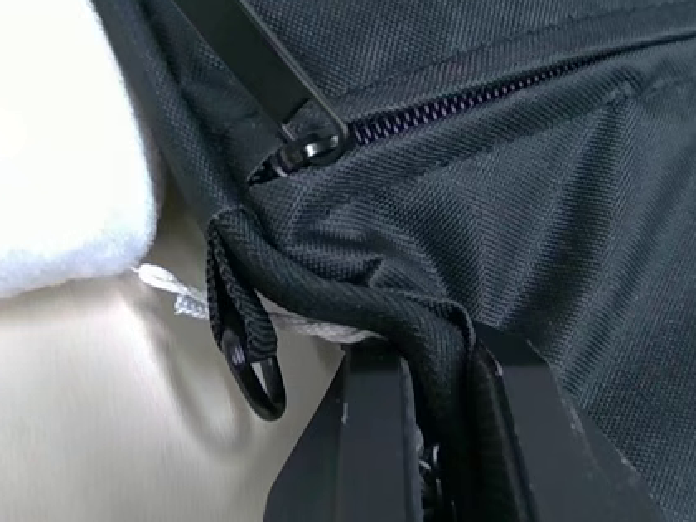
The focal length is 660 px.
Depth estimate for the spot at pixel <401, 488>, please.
6.0 cm
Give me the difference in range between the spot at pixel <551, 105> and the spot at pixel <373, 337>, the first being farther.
2.7 cm
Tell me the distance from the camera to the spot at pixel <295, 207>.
9.0 cm
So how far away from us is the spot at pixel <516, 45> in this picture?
10.9 cm
